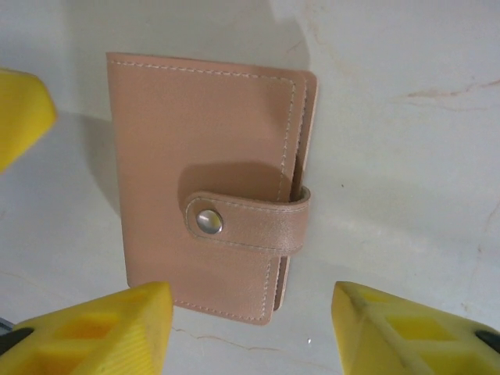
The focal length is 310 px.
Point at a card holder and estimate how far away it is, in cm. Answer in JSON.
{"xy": [212, 134], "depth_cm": 10.4}
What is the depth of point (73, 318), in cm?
6.9
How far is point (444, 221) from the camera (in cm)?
10.6
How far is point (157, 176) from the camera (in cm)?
11.7
